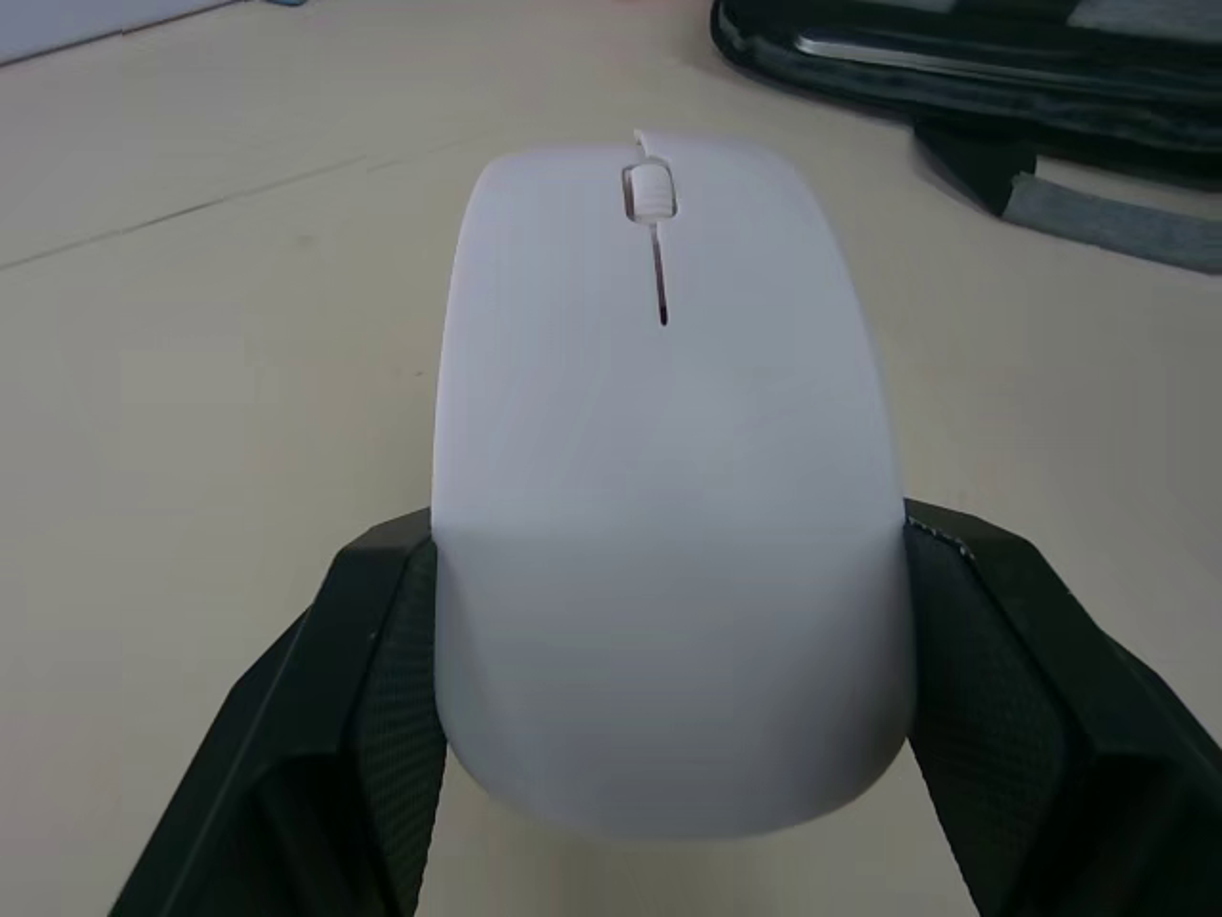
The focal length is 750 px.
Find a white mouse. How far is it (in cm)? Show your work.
Pixel: (676, 621)
Edges: (433, 491), (897, 480)
Size in pixels = sqrt((897 - 433)^2 + (491 - 480)^2) = 464 px
Actual size ≈ 5.3 cm
Depth = focal length * actual size / size in pixels = 750 * 5.3 / 464 = 8.6 cm
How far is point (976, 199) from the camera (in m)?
0.259
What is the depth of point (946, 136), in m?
0.287
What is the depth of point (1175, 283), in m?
0.222
